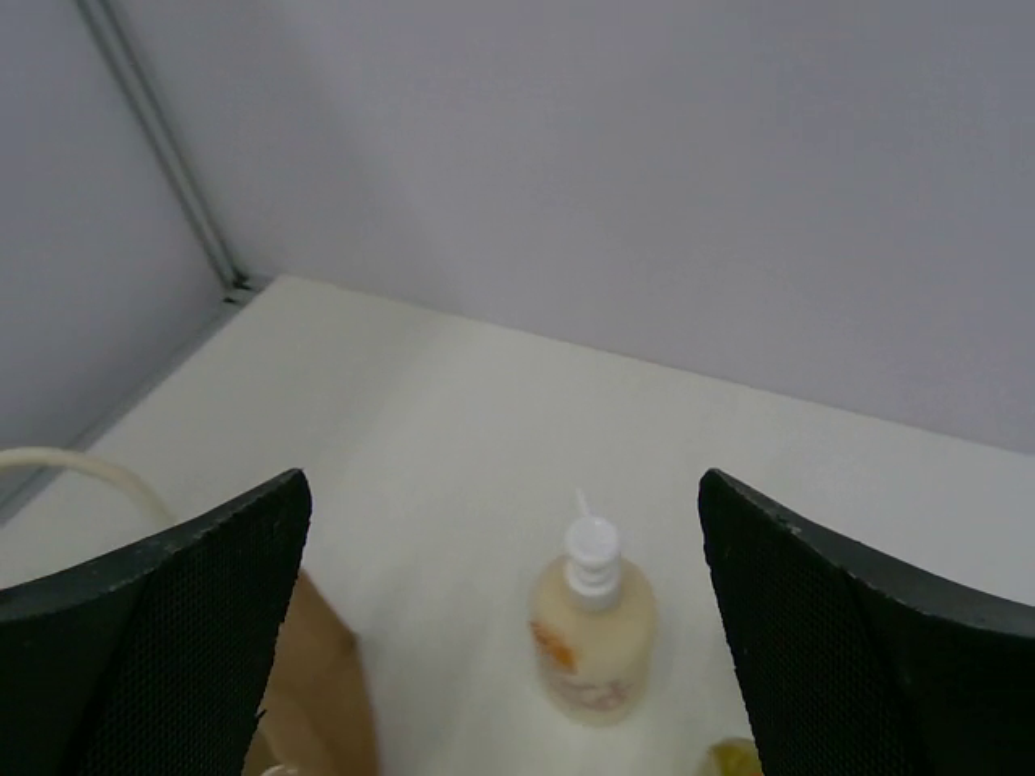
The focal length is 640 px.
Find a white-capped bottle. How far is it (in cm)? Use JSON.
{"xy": [594, 610], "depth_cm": 34.8}
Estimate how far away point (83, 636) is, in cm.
7.0
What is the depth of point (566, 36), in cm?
46.0
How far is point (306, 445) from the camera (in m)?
0.626
